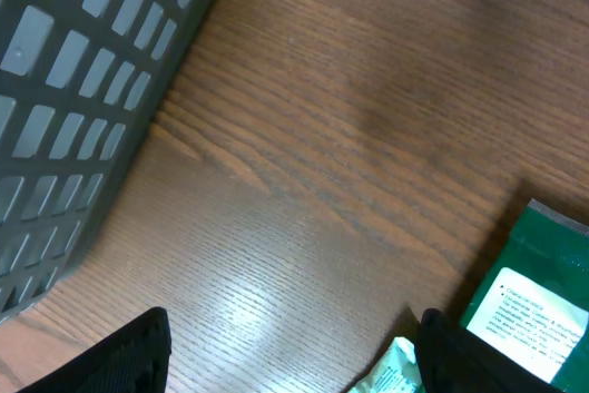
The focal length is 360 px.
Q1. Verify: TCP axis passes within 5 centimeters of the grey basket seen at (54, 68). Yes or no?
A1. No

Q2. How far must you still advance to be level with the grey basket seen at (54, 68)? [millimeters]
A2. Approx. 94 millimeters

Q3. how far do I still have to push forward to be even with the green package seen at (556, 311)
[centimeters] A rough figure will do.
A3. Approx. 9 centimeters

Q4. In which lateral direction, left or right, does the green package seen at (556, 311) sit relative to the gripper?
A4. Right

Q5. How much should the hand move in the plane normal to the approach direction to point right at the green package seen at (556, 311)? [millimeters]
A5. 155 millimeters right, 77 millimeters down

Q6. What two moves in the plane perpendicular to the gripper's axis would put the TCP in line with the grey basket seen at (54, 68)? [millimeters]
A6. 102 millimeters left, 55 millimeters up

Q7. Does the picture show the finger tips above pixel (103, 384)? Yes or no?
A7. Yes

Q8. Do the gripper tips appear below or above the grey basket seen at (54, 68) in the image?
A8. Below

